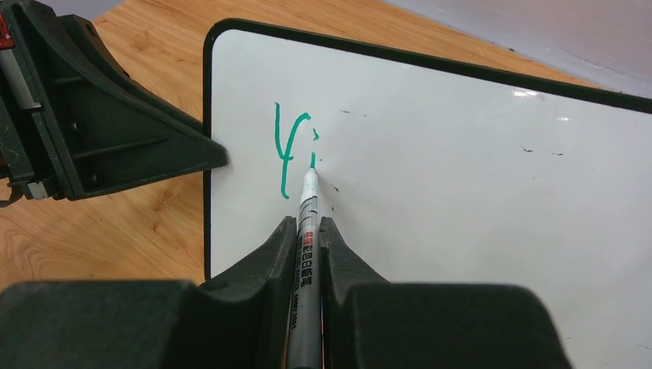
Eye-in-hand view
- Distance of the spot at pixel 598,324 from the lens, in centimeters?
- 18 cm from the camera.
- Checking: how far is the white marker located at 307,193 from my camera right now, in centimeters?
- Maybe 17 cm.
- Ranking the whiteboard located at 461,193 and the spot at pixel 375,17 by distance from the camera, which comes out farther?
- That would be the spot at pixel 375,17.
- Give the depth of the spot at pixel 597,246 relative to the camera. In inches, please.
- Roughly 6 in.
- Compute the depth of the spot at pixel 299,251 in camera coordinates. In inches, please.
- Approximately 5 in.
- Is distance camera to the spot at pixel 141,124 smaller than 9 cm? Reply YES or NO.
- NO
